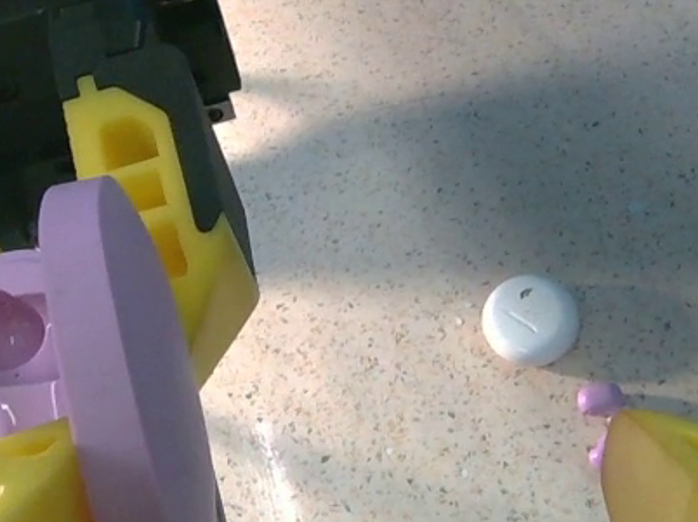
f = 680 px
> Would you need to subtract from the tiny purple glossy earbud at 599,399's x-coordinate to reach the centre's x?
yes
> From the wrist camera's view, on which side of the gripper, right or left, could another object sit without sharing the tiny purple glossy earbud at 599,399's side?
left
